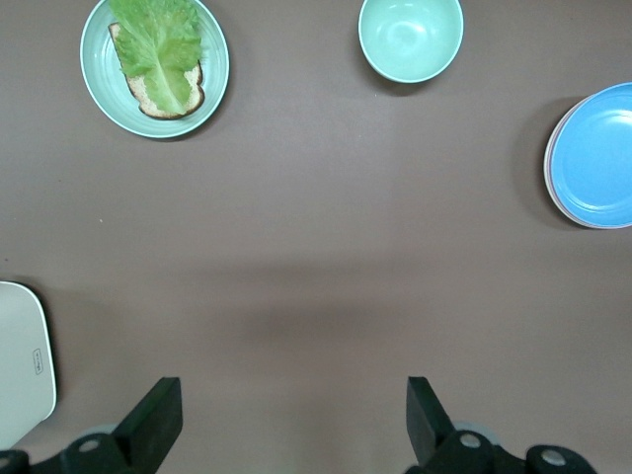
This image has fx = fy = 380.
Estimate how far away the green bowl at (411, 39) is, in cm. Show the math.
True size ≈ 13.0 cm
Edges: (360, 41), (460, 41)
Size in the image = 460 - 360 = 100 px
Depth = focal length * true size / size in the image = 380 * 13.0 / 100 = 49.4 cm
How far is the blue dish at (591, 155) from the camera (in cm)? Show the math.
True size ≈ 18.1 cm
Edges: (591, 97), (591, 226)
Size in the image = 226 - 97 = 129 px
Depth = focal length * true size / size in the image = 380 * 18.1 / 129 = 53.3 cm
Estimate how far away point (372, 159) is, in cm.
55.9
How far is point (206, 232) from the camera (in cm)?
57.4
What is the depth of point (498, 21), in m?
0.532
